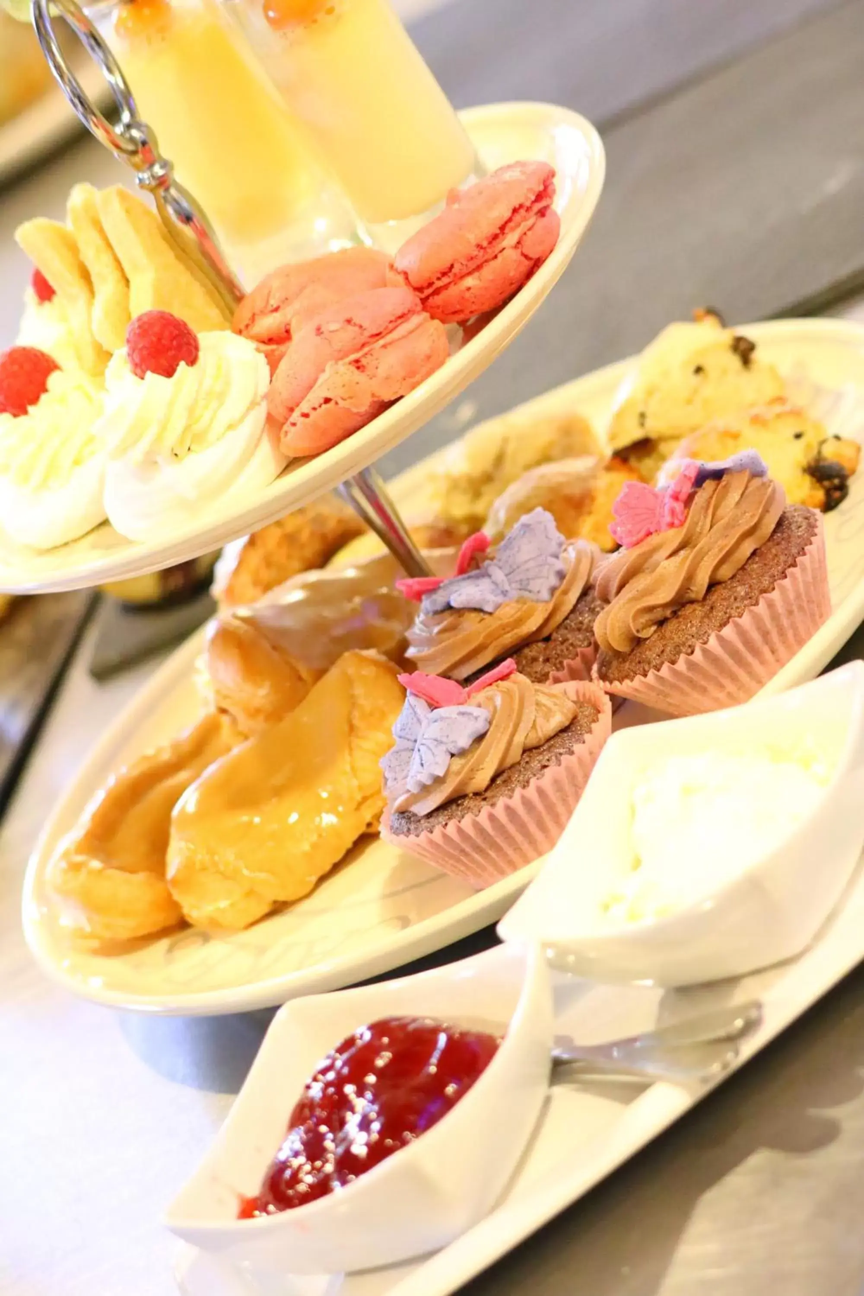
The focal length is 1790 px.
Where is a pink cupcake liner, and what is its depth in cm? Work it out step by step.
Location: (741, 644)
Edge pixels: (653, 706), (827, 582)
Size in pixels = sqrt((827 - 653)^2 + (706 - 582)^2) = 214 px
Physical size ≈ 5.5 cm
Depth = focal length * physical size / size in pixels = 1790 * 5.5 / 214 = 46.0 cm
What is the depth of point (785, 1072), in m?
0.388
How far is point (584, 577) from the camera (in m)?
0.490
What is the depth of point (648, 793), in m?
0.403
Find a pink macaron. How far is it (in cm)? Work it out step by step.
Location: (353, 367)
Edge pixels: (280, 427), (423, 309)
Size in pixels = sqrt((423 - 280)^2 + (427 - 309)^2) = 185 px
Physical size ≈ 4.5 cm
Depth = focal length * physical size / size in pixels = 1790 * 4.5 / 185 = 43.5 cm
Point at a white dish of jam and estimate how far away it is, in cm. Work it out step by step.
Location: (376, 1120)
Edge pixels: (205, 1249), (549, 993)
Size in pixels = sqrt((549 - 205)^2 + (1249 - 993)^2) = 429 px
Physical size ≈ 9.1 cm
Depth = focal length * physical size / size in pixels = 1790 * 9.1 / 429 = 38.0 cm
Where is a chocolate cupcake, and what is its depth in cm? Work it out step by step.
Location: (709, 589)
Edge pixels: (641, 700), (771, 480)
Size in pixels = sqrt((771 - 641)^2 + (700 - 480)^2) = 256 px
Physical size ≈ 6.6 cm
Depth = focal length * physical size / size in pixels = 1790 * 6.6 / 256 = 46.1 cm
